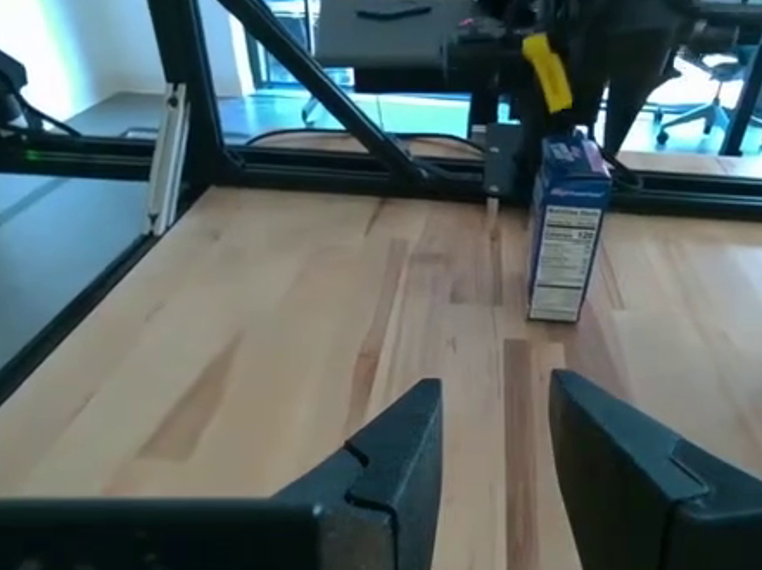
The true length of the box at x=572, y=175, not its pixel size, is 13.9cm.
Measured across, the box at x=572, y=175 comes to 4.7cm.
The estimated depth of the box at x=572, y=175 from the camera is 36.8cm.
